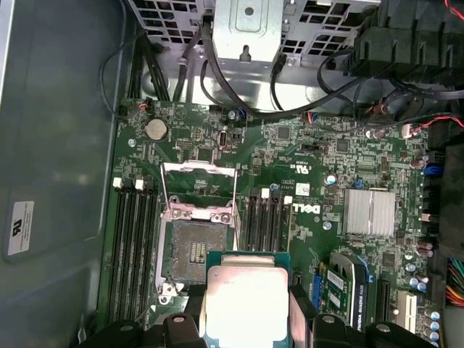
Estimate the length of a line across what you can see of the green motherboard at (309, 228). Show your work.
True size ≈ 29.9 cm
Opposite edges: (108, 213), (419, 237)
Size in the image = √((419 - 108)² + (237 - 213)²) = 312 px
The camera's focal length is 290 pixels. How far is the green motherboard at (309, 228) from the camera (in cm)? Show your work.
Distance = focal length × true size / size in the image = 290 × 29.9 / 312 = 27.8 cm
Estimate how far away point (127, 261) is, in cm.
27.0
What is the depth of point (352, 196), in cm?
26.8
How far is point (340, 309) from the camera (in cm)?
21.3
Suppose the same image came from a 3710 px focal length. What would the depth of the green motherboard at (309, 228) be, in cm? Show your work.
Distance = focal length × true size / size in the image = 3710 × 29.9 / 312 = 355.5 cm
